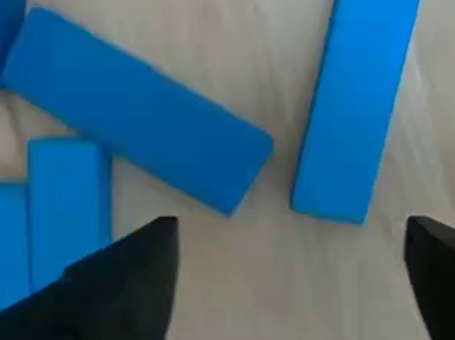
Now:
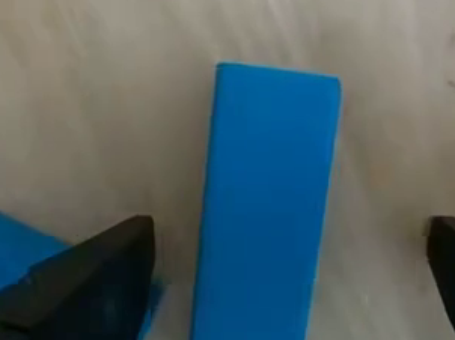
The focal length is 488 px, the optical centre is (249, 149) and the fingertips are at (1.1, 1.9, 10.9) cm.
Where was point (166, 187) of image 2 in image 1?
[291, 81]
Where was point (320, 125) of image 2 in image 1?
[402, 22]
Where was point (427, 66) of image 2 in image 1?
out of view
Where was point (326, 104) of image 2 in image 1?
[408, 6]
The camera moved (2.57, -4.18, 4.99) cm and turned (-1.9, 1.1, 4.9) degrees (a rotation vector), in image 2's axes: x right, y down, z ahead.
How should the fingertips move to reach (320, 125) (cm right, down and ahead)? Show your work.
In image 1: (402, 22)
Lens distortion: small
With the camera's turn undone = (402, 22) rotated by (1.9, -1.1, -4.9) degrees = (381, -7)
Parallax in y = -7 - 125 = -132 px
Pixels from centre = -7 - 149 = -156 px
Depth = (focal length × move down - pixels from centre × move ahead) / parallax = (488 × (-4.18) - (-156) × 4.99) / (-132) = (-2039.84 - (-778.44)) / (-132) = -1261.4 / (-132) = 9.6 cm
Right of the camera = (x - centre x) × depth / focal length = (320 - 249) × 9.6 / 488 = 1.4 cm
Down from the camera = (y - centre y) × depth / focal length = (125 - 149) × 9.6 / 488 = -0.5 cm
From the fingertips = (right, down, depth) - fingertips = (1.4, -0.5, 9.6) - (1.1, 1.9, 10.9) = (0.3, -2.4, -1.3) cm
Between the fingers? no
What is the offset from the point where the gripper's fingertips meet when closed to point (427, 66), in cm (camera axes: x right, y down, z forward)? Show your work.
In image 1: out of view, so can't triangulate
Depth ≈ 10.2 cm
Right of the camera = (x - centre x) × depth / focal length = (427 - 249) × 10.2 / 488 = 3.7 cm
Down from the camera = (y - centre y) × depth / focal length = (66 - 149) × 10.2 / 488 = -1.7 cm
From the fingertips = (right, down, depth) - fingertips = (3.7, -1.7, 10.2) - (1.1, 1.9, 10.9) = (2.6, -3.6, -0.7) cm
Between the fingers? no
